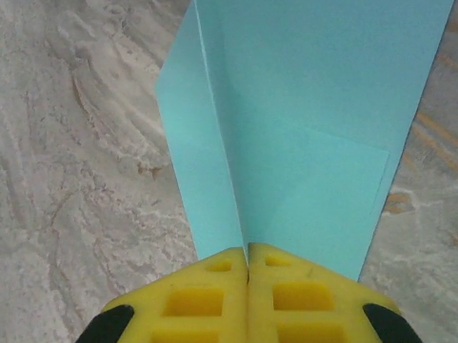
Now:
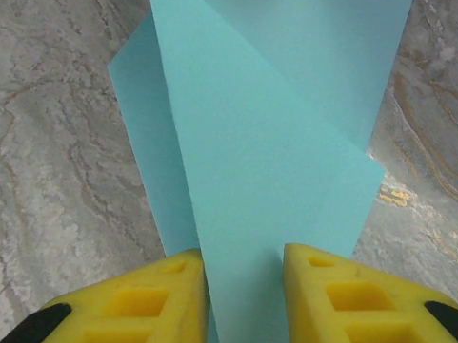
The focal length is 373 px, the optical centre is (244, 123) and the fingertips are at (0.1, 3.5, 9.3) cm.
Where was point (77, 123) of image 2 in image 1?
[93, 224]
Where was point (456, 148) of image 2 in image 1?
out of view
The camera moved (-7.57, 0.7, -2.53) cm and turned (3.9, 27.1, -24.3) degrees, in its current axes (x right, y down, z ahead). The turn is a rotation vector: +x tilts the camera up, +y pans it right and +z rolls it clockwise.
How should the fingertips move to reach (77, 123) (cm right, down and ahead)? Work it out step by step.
In image 1: (93, 224)
Lens distortion: small
With the camera's turn undone = (93, 224) rotated by (-3.9, -27.1, 24.3) degrees = (-246, 149)
Shift in x = -246 - 77 = -323 px
Pixels from centre = -246 - 244 = -490 px
Depth = (focal length · move right - pixels from centre · move ahead) / shift = (373 · (-7.57) - (-490) · (-2.53)) / (-323) = (-2823.61 - 1239.7) / (-323) = -4063.31 / (-323) = 12.6 cm
Right of the camera = (x - centre x) · depth / focal length = (77 - 244) · 12.6 / 373 = -5.6 cm
Down from the camera = (y - centre y) · depth / focal length = (123 - 123) · 12.6 / 373 = 0.0 cm
From the fingertips = (right, down, depth) - fingertips = (-5.6, 0.0, 12.6) - (0.1, 3.5, 9.3) = (-5.7, -3.5, 3.3) cm
Is that point where the fingertips would close? no
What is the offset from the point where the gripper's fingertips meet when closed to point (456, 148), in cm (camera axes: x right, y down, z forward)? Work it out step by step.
In image 1: out of view, so can't triangulate
Depth by eye ≈ 14.0 cm
Right of the camera = (x - centre x) · depth / focal length = (456 - 244) · 14.0 / 373 = 8.0 cm
Down from the camera = (y - centre y) · depth / focal length = (148 - 123) · 14.0 / 373 = 0.9 cm
From the fingertips = (right, down, depth) - fingertips = (8.0, 0.9, 14.0) - (0.1, 3.5, 9.3) = (7.9, -2.6, 4.7) cm
Is that point where the fingertips would close? no
